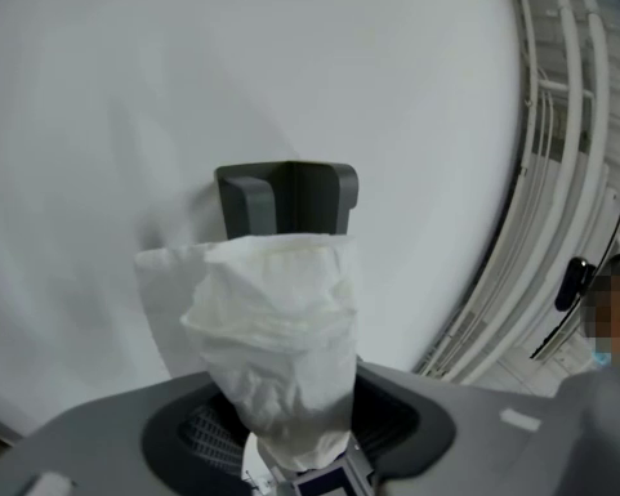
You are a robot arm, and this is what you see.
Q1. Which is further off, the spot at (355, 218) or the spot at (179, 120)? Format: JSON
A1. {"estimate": "spot at (355, 218)"}

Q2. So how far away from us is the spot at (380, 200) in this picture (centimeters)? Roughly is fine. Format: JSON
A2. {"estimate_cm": 30}

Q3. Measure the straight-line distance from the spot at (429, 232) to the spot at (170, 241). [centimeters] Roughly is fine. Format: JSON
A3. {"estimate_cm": 51}

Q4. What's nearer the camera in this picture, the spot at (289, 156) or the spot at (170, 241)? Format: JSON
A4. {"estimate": "spot at (170, 241)"}

